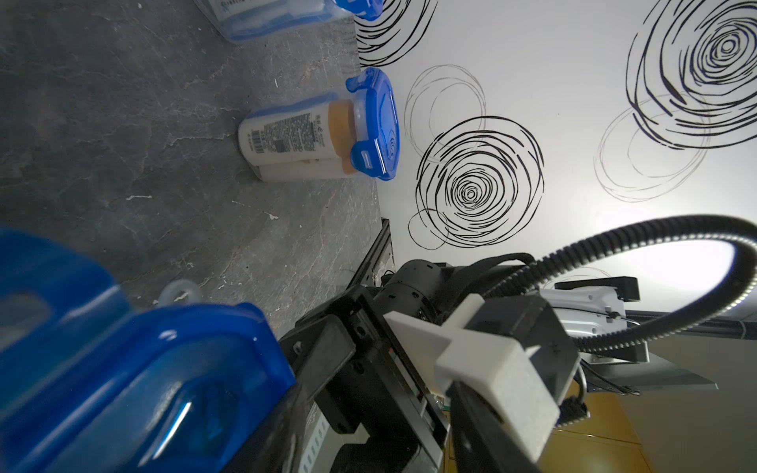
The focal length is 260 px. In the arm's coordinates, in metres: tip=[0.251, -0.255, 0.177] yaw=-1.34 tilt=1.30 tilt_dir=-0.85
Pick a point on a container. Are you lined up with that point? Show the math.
Container: pixel (327, 136)
Spot straight below the gripper: (376, 389)
Gap right in the image ≈ 0.115 m (measured parallel to the ground, though from here the point appears left of the landing spot)
Gap up in the image ≈ 0.133 m
Image right, in the arm's axes = (cos(yaw), sin(yaw)) = (cos(-1.34), sin(-1.34)) = (0.229, -0.973)
Image up, in the arm's axes = (-sin(yaw), cos(yaw)) = (0.973, 0.229)
Move = gap right · image right + gap up · image up = 0.115 · (0.229, -0.973) + 0.133 · (0.973, 0.229) = (0.156, -0.081) m
Goal = tip + move = (0.251, -0.255) + (0.156, -0.081) = (0.407, -0.336) m
Distance to move = √(0.156² + (-0.081)²) = 0.176 m
Lined up (within 0.02 m)? 0.176 ≥ 0.02, so no
